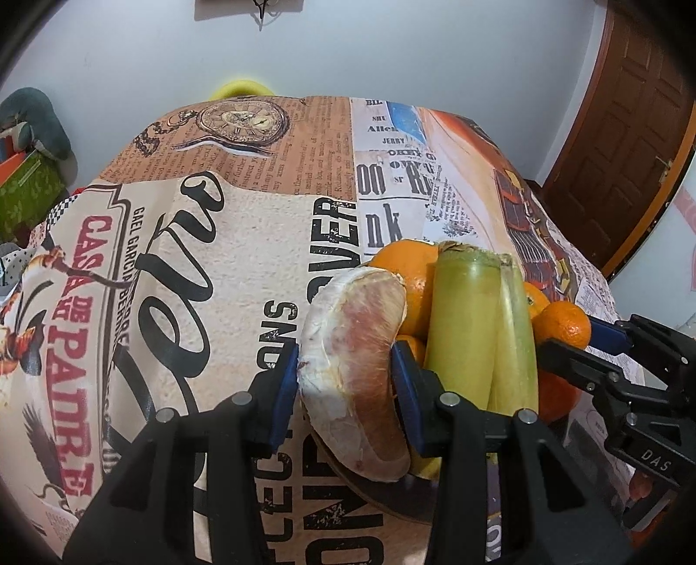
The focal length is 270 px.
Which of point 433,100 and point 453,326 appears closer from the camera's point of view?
point 453,326

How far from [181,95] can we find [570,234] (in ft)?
8.072

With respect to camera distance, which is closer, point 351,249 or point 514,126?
point 351,249

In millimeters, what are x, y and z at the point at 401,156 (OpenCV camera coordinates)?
(66, -155, 306)

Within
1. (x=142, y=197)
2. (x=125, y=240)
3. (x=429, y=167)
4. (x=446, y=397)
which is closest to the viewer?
(x=446, y=397)

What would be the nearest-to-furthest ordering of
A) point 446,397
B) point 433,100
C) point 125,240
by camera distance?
point 446,397 < point 125,240 < point 433,100

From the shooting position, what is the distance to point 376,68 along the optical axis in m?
0.870

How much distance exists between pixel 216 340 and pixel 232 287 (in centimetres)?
4.2

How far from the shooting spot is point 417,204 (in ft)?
0.853

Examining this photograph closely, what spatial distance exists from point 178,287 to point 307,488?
15.0 centimetres

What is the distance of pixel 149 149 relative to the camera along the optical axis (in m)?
0.228

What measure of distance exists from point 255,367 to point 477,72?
1.523m

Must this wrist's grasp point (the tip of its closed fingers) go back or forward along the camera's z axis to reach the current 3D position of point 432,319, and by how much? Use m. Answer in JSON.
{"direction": "back", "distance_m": 0.019}

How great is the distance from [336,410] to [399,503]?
0.058 metres

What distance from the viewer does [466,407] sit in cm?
7.0

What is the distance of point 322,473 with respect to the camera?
0.369 feet

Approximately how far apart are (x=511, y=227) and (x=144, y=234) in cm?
37.7

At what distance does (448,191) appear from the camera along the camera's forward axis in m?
0.280

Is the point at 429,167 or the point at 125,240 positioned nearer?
the point at 125,240

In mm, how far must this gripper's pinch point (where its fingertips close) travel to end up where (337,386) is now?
33

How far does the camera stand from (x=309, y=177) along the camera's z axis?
265 millimetres

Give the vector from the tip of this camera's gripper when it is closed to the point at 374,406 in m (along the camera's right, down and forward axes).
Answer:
(0.011, 0.016, -0.030)

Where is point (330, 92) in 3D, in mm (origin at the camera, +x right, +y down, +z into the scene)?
(-75, -792, 926)

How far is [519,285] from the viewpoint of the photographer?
0.397 ft

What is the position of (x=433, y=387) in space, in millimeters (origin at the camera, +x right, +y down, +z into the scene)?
(29, 37, 83)

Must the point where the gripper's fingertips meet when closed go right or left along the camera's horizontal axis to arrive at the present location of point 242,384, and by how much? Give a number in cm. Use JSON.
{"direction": "left", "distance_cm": 6.0}

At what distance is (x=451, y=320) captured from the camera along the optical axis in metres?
0.104
